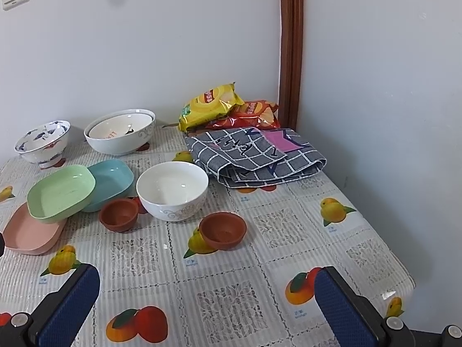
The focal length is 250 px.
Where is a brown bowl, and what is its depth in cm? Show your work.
Position in the image: (223, 230)
Opposite edges: (199, 231), (246, 231)
Apparent size = 246 − 199 = 47 px
Real size ≈ 7.1 cm
Distance = focal length × real size / apparent size = 250 × 7.1 / 47 = 37.8 cm
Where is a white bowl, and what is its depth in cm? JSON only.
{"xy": [171, 190], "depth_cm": 47.8}
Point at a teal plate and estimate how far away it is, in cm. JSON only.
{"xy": [113, 176], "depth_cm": 53.8}
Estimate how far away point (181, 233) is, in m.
0.416
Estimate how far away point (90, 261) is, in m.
0.373
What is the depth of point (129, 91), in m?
0.690
